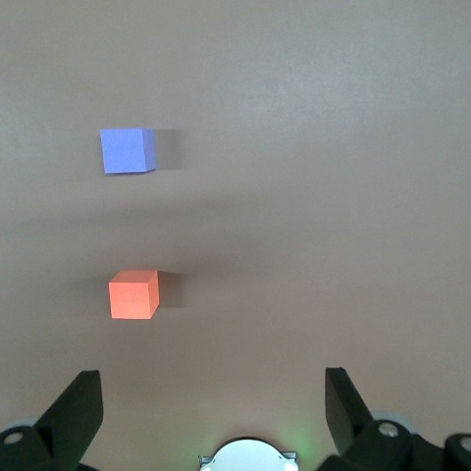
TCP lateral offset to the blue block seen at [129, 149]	13.8 cm to the left
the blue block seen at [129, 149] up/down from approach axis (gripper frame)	13.8 cm up
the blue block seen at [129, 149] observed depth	52.6 cm
